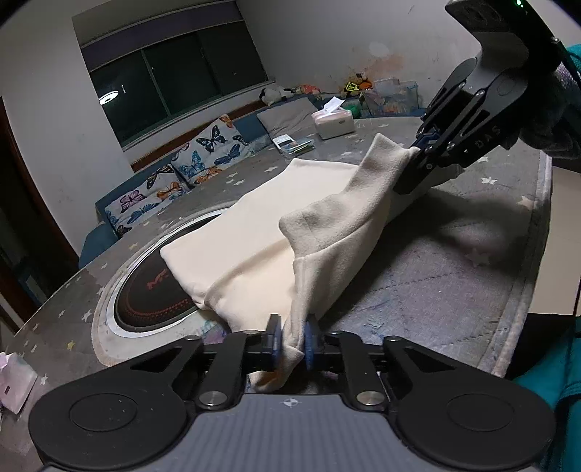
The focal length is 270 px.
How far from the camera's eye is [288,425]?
51 mm

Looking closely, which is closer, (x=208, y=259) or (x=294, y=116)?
(x=208, y=259)

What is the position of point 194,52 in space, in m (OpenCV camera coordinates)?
(-1.126, -2.335, 2.320)

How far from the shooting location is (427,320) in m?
0.15

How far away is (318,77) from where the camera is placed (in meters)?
2.46

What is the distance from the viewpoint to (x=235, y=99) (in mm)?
2599

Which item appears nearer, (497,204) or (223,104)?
(497,204)

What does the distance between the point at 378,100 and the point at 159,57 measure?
92.89 inches

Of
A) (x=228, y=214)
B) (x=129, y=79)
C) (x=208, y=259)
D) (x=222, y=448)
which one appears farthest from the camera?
(x=129, y=79)

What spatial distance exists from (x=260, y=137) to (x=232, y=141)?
338mm

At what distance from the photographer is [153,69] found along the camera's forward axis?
212.4cm

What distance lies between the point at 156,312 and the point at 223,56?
3.42m

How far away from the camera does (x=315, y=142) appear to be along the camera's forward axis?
0.60 m

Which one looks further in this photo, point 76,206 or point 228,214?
point 76,206

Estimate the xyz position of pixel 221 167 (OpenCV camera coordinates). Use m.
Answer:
(-0.547, -0.680, 1.970)

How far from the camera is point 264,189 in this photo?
41.6 cm

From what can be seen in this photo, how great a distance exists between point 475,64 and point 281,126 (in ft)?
7.64

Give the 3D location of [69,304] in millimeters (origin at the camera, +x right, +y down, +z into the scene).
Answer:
(-433, 97, 386)

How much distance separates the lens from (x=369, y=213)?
0.596ft

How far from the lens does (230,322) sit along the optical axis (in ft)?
0.63

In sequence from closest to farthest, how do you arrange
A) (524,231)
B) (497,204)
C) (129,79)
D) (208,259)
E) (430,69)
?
(524,231)
(497,204)
(208,259)
(430,69)
(129,79)

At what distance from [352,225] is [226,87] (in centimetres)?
332.5

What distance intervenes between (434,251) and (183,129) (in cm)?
275.5
